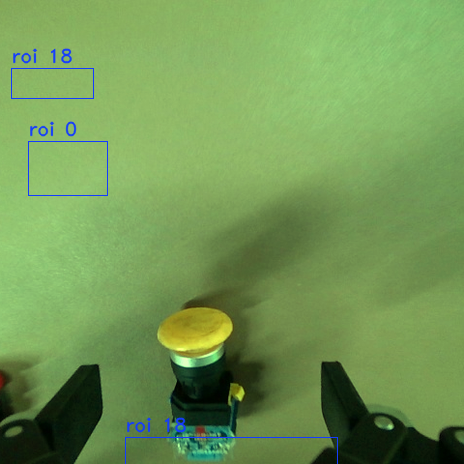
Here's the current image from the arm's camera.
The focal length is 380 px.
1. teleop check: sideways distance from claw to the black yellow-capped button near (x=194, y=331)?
left: 1.0 centimetres
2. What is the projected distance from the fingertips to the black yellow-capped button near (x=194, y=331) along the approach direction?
2.9 centimetres
